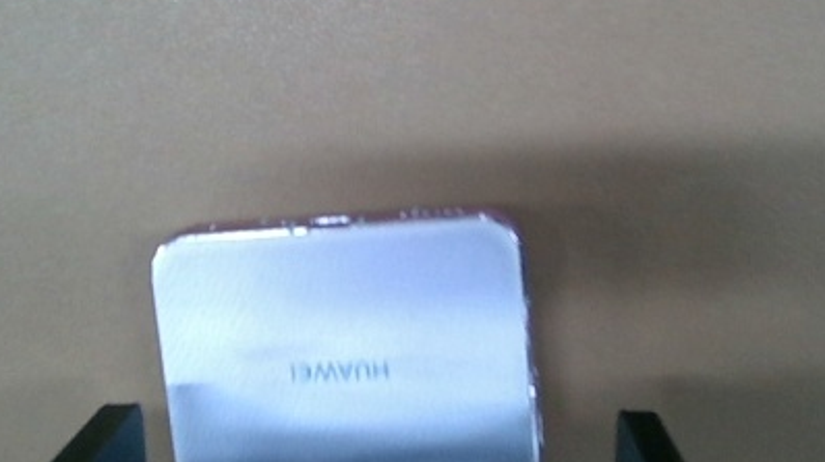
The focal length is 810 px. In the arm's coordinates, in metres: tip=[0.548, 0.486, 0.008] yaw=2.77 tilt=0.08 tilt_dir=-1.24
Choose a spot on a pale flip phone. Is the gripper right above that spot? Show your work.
Pale flip phone: pixel (351, 415)
Where the gripper would land: (387, 429)
Offset right in the picture ≈ -0.006 m
Offset up in the picture ≈ 0.007 m
Picture right, in the arm's axes = (cos(yaw), sin(yaw)) = (cos(2.77), sin(2.77)) = (-0.932, 0.363)
Picture up, in the arm's axes = (-sin(yaw), cos(yaw)) = (-0.363, -0.932)
Move = offset right × picture right + offset up × picture up = -0.006 × (-0.932, 0.363) + 0.007 × (-0.363, -0.932) = (0.003, -0.009) m
Goal = tip + move = (0.548, 0.486) + (0.003, -0.009) = (0.551, 0.477) m
Distance to move = √(0.003² + (-0.009)²) = 0.009 m
Lined up (within 0.02 m)? 0.009 < 0.02, so yes
